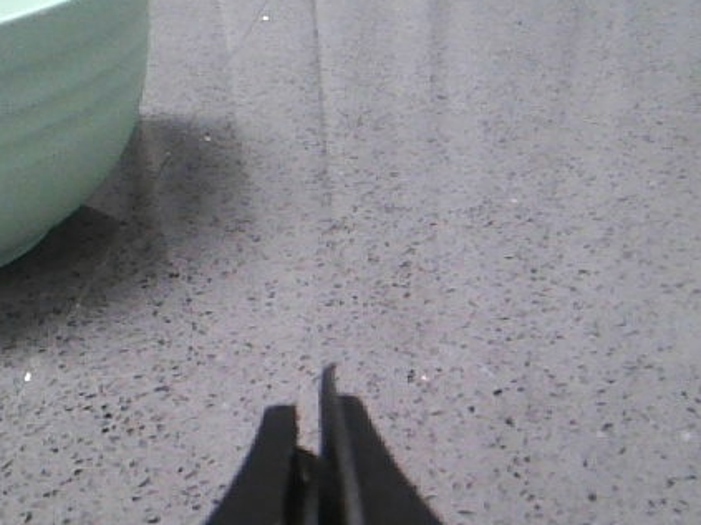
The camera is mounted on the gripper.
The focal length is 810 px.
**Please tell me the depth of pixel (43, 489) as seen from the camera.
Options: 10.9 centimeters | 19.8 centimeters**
19.8 centimeters

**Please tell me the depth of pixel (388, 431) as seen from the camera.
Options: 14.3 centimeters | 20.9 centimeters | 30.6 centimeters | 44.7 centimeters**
20.9 centimeters

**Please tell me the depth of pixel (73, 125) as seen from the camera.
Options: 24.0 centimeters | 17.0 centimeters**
24.0 centimeters

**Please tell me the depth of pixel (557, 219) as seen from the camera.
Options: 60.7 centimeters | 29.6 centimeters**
29.6 centimeters

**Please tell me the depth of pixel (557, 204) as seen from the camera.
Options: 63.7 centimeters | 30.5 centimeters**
30.5 centimeters

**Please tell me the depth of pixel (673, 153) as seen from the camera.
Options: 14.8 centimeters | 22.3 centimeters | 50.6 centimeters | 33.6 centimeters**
33.6 centimeters

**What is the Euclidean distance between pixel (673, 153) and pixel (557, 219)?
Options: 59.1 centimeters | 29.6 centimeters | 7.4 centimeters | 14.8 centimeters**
7.4 centimeters

